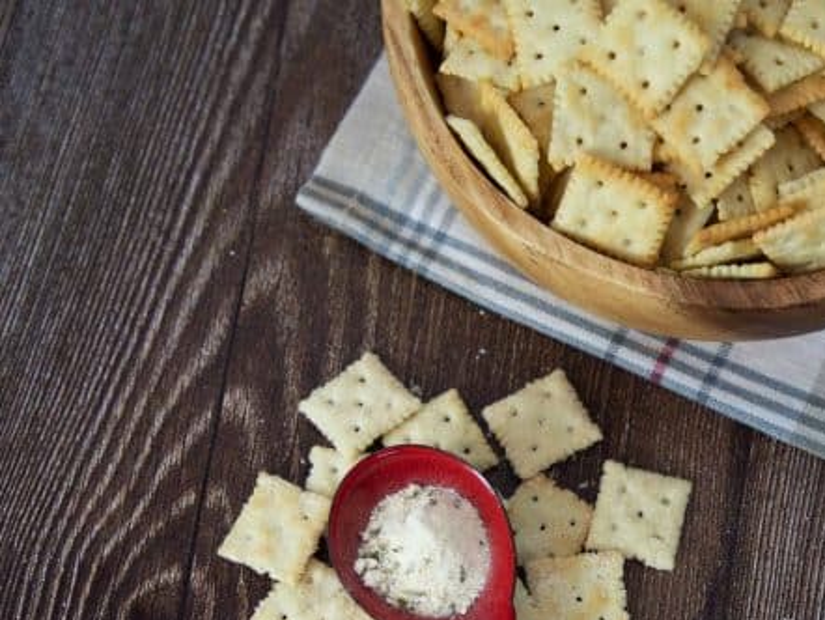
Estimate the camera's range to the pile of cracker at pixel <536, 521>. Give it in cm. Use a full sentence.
The pile of cracker at pixel <536, 521> is at a depth of 59 cm.

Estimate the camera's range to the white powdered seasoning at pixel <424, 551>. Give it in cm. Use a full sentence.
The white powdered seasoning at pixel <424, 551> is at a depth of 56 cm.

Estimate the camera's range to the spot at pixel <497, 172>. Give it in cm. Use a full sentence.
The spot at pixel <497, 172> is at a depth of 54 cm.

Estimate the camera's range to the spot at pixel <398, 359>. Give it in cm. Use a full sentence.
The spot at pixel <398, 359> is at a depth of 60 cm.

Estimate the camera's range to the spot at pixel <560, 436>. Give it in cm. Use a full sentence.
The spot at pixel <560, 436> is at a depth of 59 cm.

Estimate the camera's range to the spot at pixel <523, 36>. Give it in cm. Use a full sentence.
The spot at pixel <523, 36> is at a depth of 55 cm.

